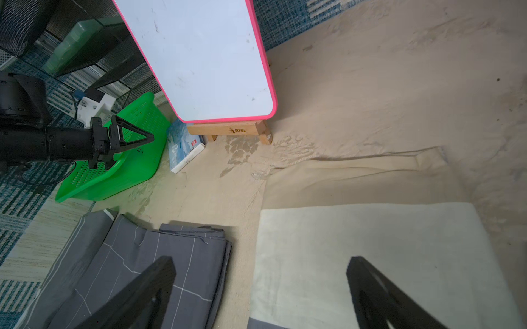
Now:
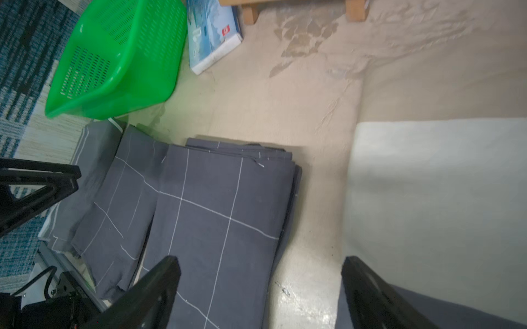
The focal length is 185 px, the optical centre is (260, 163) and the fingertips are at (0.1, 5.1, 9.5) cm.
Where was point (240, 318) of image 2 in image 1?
out of view
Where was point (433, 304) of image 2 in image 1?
out of view
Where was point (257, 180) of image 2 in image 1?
[203, 254]
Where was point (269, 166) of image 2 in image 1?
[210, 243]
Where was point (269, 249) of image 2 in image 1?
[204, 310]
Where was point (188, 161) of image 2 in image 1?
[158, 243]
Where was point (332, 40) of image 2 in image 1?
[254, 154]
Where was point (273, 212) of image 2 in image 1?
[208, 279]
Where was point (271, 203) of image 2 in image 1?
[209, 272]
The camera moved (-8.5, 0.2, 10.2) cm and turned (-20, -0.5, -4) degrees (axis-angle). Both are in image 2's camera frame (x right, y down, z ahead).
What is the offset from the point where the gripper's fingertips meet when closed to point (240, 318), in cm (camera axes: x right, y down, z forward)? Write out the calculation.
Match in image 1: out of view, so can't triangulate
Estimated depth: about 18.7 cm
Right of the camera: about -2.0 cm
Down from the camera: about 14.7 cm
From the fingertips = (right, down, depth) - fingertips = (-2.0, 14.7, 18.7) - (0.1, 5.1, 9.5) = (-2.1, 9.6, 9.2) cm
Between the fingers? no
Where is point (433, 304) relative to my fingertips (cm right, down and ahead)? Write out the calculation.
Match in image 1: out of view, so can't triangulate
Estimated depth: about 11.9 cm
Right of the camera: about 11.2 cm
Down from the camera: about 8.5 cm
From the fingertips = (right, down, depth) - fingertips = (11.2, 8.5, 11.9) - (0.1, 5.1, 9.5) = (11.1, 3.4, 2.4) cm
Between the fingers? no
